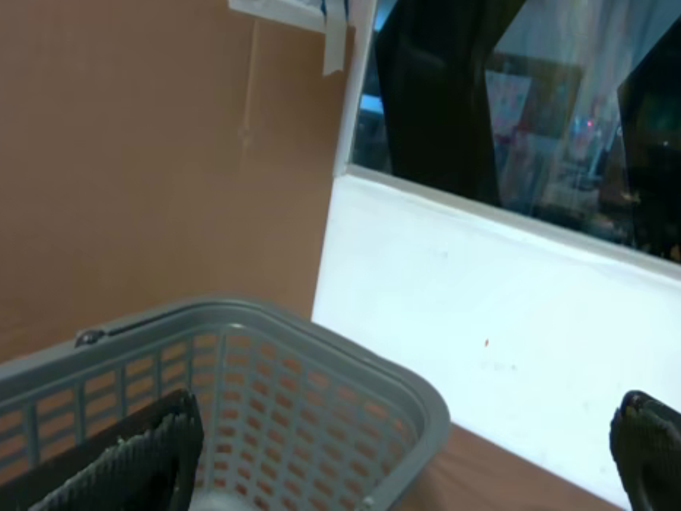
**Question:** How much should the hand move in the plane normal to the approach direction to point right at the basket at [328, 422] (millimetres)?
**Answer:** Go 77 mm to the left and 295 mm down.

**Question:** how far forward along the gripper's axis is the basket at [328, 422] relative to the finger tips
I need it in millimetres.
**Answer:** 281 mm from the fingertips.

